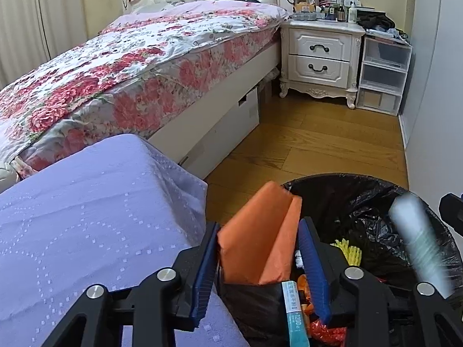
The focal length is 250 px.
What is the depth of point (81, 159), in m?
0.25
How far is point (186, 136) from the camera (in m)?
0.85
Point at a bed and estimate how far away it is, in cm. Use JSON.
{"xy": [143, 65], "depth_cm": 60.3}
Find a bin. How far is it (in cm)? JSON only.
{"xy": [372, 189], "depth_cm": 30.4}
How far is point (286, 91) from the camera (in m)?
1.67
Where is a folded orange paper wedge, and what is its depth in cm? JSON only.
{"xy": [260, 238], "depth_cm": 10.9}
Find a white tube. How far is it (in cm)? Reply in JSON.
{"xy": [419, 241], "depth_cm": 24.6}
